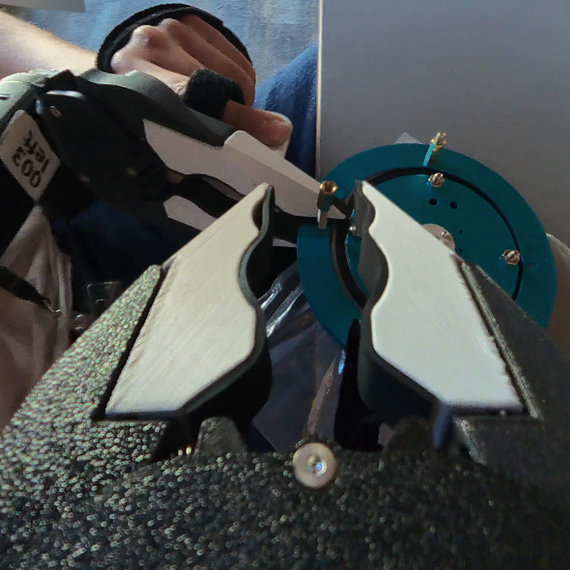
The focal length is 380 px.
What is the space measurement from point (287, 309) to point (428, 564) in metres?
0.149

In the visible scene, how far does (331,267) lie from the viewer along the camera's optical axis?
17.0 centimetres

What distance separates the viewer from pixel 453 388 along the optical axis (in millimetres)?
66

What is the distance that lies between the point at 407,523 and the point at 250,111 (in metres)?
0.175

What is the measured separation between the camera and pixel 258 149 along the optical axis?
0.536 feet

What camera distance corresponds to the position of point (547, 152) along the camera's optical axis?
21.4 cm

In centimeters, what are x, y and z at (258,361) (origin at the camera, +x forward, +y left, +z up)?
(7.5, 0.4, -1.4)

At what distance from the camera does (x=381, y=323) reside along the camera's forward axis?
78mm

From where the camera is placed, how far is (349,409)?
17.4 cm

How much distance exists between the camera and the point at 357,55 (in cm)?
24.6

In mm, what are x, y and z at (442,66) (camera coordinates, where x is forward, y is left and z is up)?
(240, -115, 158)

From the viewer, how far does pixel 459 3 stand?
0.260 meters

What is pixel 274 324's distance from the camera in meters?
0.192

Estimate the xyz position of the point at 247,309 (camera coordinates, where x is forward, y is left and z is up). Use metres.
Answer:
(0.084, 0.007, -0.005)
